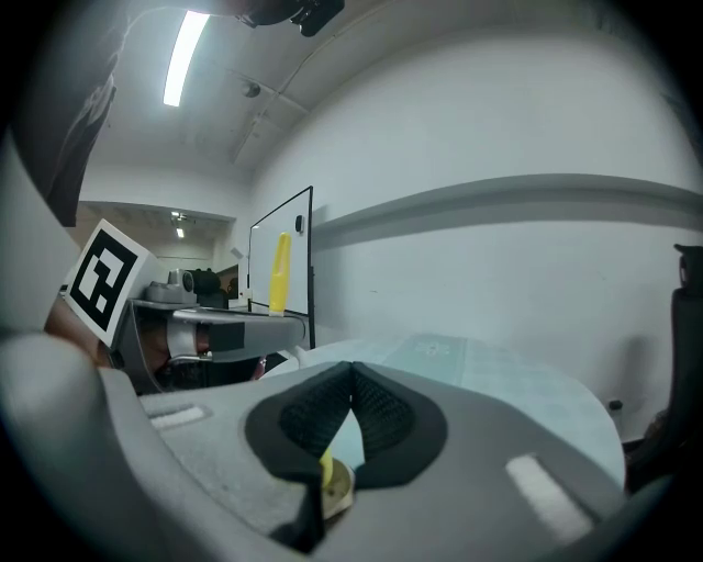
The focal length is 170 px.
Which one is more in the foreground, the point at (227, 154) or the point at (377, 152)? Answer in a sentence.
The point at (377, 152) is nearer.
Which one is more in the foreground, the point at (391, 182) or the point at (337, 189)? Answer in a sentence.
The point at (391, 182) is nearer.
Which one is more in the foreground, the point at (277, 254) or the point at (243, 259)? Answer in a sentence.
The point at (277, 254) is nearer.
